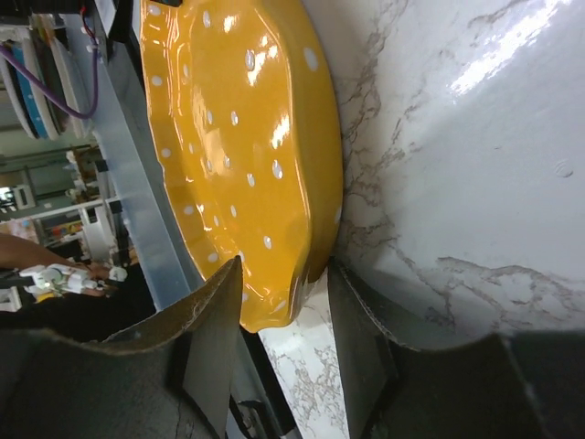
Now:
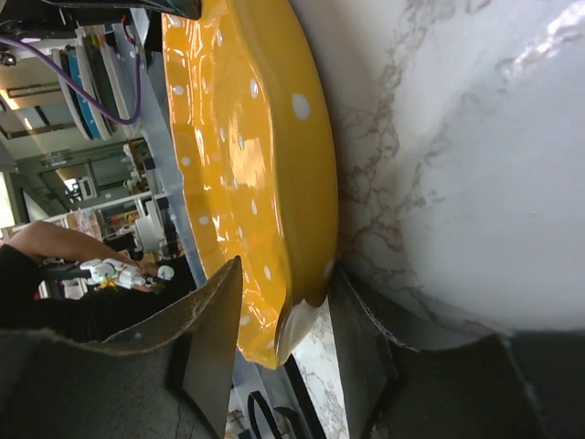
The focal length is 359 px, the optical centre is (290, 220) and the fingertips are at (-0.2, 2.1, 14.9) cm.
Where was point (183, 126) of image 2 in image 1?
[160, 118]
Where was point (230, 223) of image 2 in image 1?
[216, 210]
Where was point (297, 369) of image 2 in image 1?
[265, 356]
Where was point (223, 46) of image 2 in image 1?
[208, 29]
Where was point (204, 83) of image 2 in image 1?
[185, 72]
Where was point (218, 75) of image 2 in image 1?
[197, 65]
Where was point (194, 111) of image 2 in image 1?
[172, 102]
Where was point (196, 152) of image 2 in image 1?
[176, 143]
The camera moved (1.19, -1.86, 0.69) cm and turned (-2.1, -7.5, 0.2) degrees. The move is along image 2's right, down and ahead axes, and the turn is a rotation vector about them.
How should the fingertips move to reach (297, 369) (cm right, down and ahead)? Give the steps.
Same point in image 1: (265, 356)
Lens distortion: small
With the camera's turn undone = (265, 356) rotated by (2.1, 7.5, -0.2) degrees = (313, 341)
Shift in y = 341 − 369 = -28 px
Pixels from centre = 341 − 220 = 121 px
Depth = (focal length × move down − pixels from centre × move ahead) / shift = (359 × (-1.86) − 121 × 0.69) / (-28) = (-667.74 − 83.49) / (-28) = -751.23 / (-28) = 26.8 cm
Right of the camera = (x − centre x) × depth / focal length = (297 − 290) × 26.8 / 359 = 0.5 cm
Down from the camera = (y − centre y) × depth / focal length = (369 − 220) × 26.8 / 359 = 11.1 cm
From the fingertips = (right, down, depth) − fingertips = (0.5, 11.1, 26.8) − (-0.2, 2.1, 14.9) = (0.7, 9.0, 11.9) cm
Between the fingers? no
